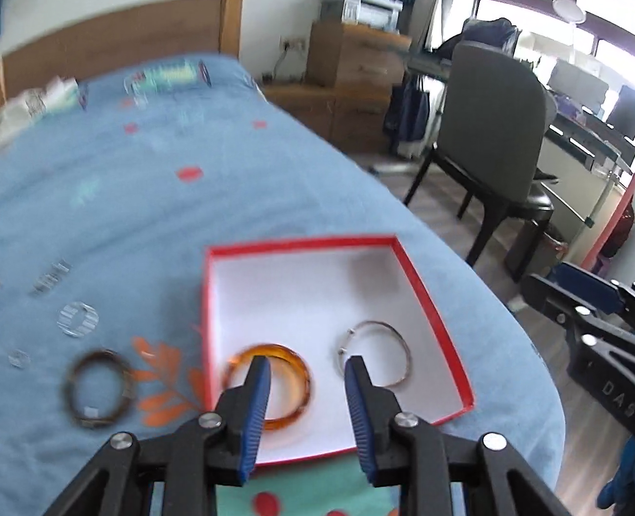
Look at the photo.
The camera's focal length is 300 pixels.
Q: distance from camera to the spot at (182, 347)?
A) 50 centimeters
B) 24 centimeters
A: B
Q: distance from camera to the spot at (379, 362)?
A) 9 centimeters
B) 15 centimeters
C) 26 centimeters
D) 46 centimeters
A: C
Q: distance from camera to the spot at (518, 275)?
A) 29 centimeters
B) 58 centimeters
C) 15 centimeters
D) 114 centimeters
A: D
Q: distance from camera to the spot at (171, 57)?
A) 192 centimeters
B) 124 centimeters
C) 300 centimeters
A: B
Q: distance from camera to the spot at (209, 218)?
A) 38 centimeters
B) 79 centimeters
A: A
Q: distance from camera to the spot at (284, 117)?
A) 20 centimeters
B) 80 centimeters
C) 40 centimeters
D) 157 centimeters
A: B
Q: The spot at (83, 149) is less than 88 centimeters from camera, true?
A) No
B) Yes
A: B
